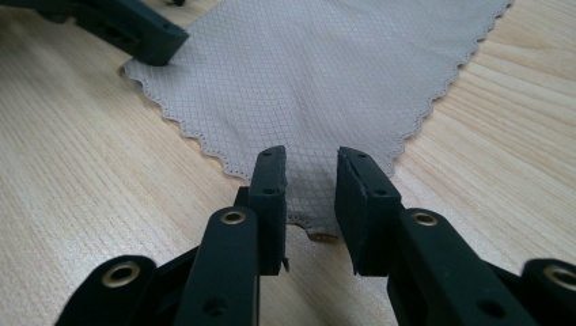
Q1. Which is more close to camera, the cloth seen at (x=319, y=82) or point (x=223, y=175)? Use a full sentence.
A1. Between the cloth seen at (x=319, y=82) and point (x=223, y=175), the one that comes first in depth is point (x=223, y=175).

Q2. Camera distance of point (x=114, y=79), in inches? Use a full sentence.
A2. Measured from the camera, point (x=114, y=79) is 5.8 inches away.

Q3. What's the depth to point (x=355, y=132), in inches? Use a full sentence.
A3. In camera coordinates, point (x=355, y=132) has a depth of 5.1 inches.

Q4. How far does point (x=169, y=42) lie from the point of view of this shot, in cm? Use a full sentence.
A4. Point (x=169, y=42) sits 13.0 centimeters from the camera.

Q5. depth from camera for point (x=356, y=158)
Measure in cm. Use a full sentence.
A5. Point (x=356, y=158) appears at a camera distance of 8.9 centimeters.

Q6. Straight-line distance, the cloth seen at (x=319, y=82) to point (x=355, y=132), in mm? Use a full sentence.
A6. The 3D distance between the cloth seen at (x=319, y=82) and point (x=355, y=132) comes to 34 millimeters.

